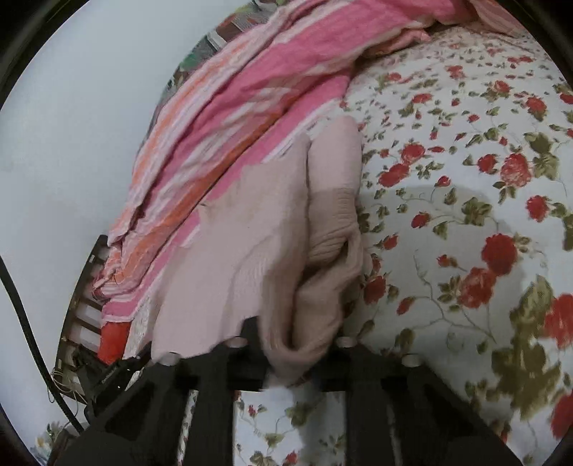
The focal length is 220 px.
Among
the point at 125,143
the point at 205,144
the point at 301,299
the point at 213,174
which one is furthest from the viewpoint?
the point at 125,143

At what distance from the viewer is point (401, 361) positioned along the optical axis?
66 mm

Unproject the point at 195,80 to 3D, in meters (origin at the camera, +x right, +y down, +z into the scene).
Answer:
(-0.183, -0.313, 0.307)

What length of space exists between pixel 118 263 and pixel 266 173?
2.579 ft

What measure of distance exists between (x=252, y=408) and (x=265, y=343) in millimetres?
71

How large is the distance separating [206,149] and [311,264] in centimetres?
34.3

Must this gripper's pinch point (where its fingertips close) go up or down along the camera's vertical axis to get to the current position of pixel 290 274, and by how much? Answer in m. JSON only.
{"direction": "up", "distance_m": 0.023}

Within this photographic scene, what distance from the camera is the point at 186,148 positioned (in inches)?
13.84

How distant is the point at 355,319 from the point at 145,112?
0.849 meters

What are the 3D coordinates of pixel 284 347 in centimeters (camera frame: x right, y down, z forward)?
(-0.3, 4.0, 7.8)

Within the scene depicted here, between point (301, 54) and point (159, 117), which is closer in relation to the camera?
point (301, 54)

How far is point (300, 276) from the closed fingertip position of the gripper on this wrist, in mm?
31

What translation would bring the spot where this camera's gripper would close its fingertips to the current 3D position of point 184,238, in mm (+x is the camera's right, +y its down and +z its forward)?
(-240, -50, 325)

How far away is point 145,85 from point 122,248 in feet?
1.862

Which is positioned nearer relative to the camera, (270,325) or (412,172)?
(270,325)

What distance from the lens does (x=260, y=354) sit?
8.0 centimetres

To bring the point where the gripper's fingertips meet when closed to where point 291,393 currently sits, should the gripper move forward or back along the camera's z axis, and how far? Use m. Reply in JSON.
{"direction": "back", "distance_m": 0.030}

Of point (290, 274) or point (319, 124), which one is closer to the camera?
point (290, 274)

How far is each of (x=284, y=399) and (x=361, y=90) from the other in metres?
0.333

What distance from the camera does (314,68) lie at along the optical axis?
245mm

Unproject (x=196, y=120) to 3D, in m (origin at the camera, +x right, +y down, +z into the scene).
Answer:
(-0.166, -0.216, 0.317)

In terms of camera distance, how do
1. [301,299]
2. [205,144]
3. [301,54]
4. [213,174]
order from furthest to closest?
1. [213,174]
2. [205,144]
3. [301,54]
4. [301,299]

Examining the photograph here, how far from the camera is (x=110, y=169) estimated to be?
0.695m

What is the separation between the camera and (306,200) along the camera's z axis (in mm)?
136

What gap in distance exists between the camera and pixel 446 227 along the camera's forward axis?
0.084m

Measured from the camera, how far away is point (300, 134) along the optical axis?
11.05 inches

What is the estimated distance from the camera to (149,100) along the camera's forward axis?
1.663ft
